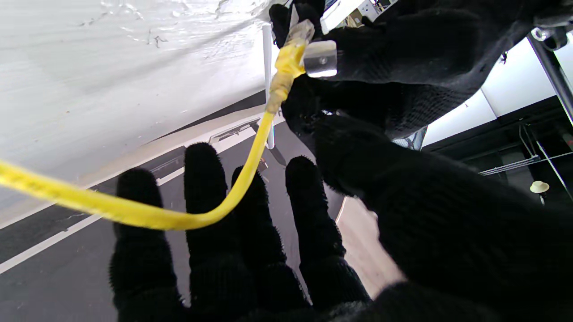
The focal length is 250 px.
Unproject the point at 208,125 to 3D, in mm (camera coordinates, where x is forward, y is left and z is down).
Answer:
(710, 215, -107)

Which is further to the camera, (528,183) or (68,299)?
(528,183)

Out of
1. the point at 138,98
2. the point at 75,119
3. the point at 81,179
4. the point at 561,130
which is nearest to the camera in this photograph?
the point at 75,119

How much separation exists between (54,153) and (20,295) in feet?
0.81

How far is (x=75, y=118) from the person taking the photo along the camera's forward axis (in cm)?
26.8

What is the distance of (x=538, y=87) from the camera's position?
124.36 inches

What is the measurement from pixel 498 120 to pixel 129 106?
4.85 m

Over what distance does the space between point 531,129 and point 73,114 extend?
4.92 m

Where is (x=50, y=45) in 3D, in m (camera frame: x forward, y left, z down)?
(0.167, 0.162, -0.082)

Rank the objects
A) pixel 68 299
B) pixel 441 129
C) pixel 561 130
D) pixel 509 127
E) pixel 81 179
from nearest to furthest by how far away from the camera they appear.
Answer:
pixel 68 299, pixel 81 179, pixel 561 130, pixel 509 127, pixel 441 129

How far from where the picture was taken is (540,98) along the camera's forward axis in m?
3.21

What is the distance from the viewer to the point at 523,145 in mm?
3534

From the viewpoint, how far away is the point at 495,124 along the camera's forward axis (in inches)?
145.83

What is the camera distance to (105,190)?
482 millimetres

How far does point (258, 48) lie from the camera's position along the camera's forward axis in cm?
46.0

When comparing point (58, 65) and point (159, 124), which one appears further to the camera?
point (159, 124)

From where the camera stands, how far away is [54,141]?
0.28m

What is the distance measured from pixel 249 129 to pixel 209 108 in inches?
9.17

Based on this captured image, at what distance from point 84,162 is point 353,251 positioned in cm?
86.2

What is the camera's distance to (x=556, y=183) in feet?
9.83

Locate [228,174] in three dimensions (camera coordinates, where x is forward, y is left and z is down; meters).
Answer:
(0.699, 0.155, 0.034)

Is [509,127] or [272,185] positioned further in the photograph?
[509,127]
